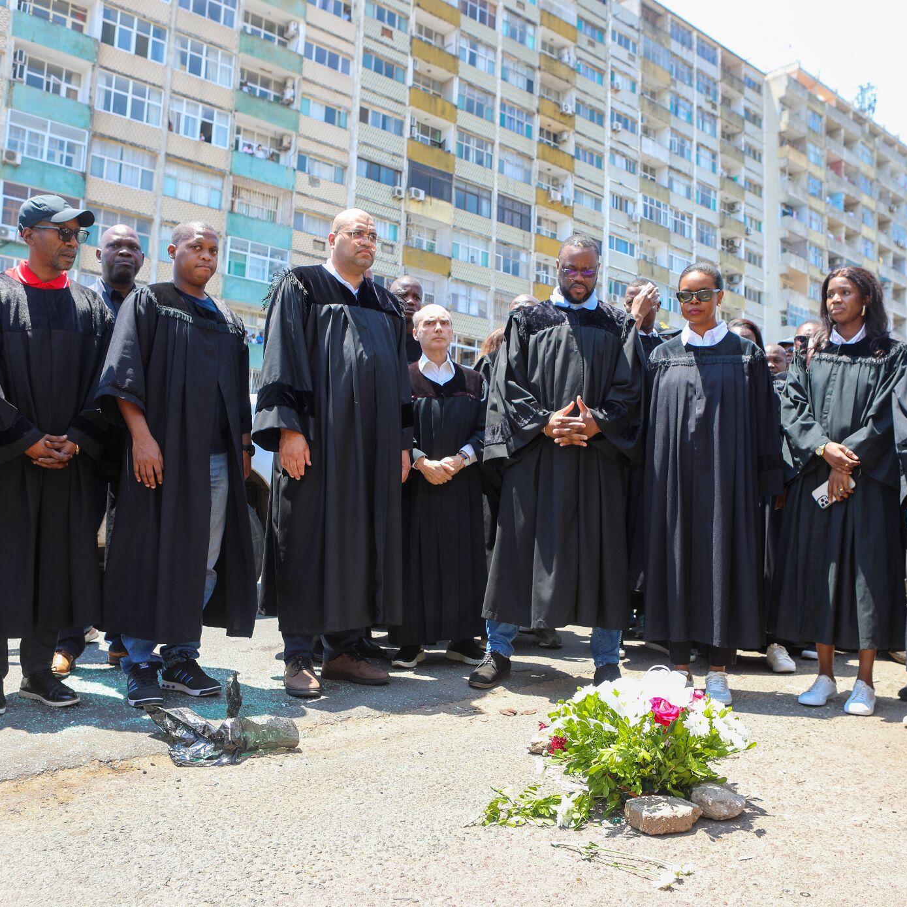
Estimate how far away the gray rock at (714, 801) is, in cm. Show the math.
Endpoints: (691, 793), (743, 810)
True size ≈ 19.6 cm
Size in the image = √((743 - 691)² + (810 - 793)²) = 55 px
Focal length ≈ 930 px
Distance from the camera = focal length · true size / size in the image = 930 · 19.6 / 55 = 331.4 cm
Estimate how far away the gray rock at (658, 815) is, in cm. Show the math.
Endpoints: (624, 814), (701, 814)
True size ≈ 26.2 cm
Size in the image = 701 - 624 = 77 px
Distance from the camera = focal length · true size / size in the image = 930 · 26.2 / 77 = 316.4 cm
